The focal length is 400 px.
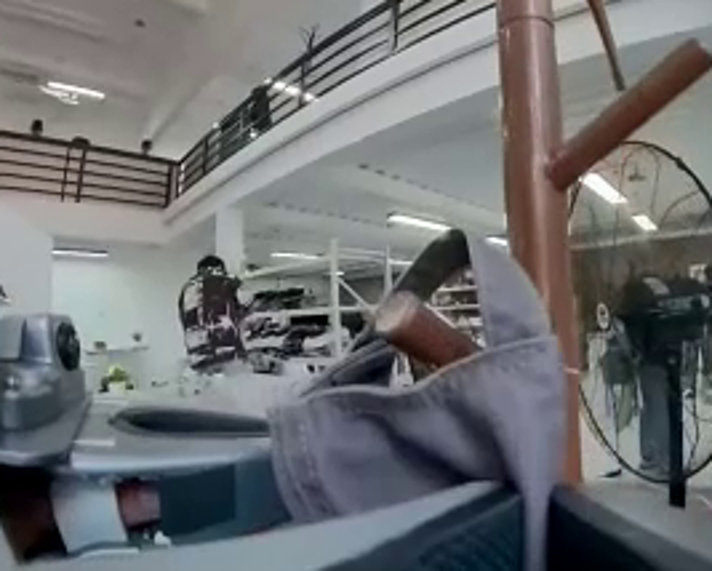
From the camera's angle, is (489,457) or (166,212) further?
(166,212)

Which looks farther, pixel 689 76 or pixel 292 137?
pixel 292 137

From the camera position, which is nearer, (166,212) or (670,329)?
(670,329)

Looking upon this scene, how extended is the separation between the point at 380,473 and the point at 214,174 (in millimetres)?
5038

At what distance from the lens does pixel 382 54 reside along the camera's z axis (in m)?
3.076

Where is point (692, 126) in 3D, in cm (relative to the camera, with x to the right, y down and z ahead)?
(267.8, -142.5, 242.5)

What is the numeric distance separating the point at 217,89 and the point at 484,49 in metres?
4.137

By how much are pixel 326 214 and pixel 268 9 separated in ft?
8.041

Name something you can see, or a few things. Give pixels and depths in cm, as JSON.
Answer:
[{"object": "cap", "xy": [444, 420], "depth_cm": 10.4}, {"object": "pole", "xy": [532, 116], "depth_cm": 16.8}]

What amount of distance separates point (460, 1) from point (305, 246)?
3201 mm

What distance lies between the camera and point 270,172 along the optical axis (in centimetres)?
392.1

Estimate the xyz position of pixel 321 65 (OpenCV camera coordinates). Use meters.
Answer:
(-0.425, -1.970, 3.620)

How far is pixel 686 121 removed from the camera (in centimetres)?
237.2

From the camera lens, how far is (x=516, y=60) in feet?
0.574

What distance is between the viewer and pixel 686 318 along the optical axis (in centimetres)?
64.1

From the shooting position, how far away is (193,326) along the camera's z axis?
109.27 inches

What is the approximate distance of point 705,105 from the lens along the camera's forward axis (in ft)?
6.922

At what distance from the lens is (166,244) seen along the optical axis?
6.125 metres
